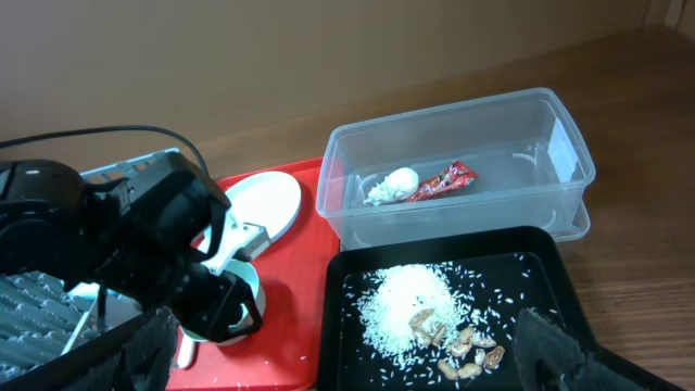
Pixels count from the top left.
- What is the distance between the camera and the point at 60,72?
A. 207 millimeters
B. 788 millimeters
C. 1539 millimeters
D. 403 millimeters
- B
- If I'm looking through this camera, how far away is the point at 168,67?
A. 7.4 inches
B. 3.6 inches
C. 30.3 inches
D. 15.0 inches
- C
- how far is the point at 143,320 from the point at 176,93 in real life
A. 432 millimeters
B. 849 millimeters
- B
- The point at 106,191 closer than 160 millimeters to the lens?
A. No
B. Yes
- A
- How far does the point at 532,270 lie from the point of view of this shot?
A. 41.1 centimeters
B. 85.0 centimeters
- A
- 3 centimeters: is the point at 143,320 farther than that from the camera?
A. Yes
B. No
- A
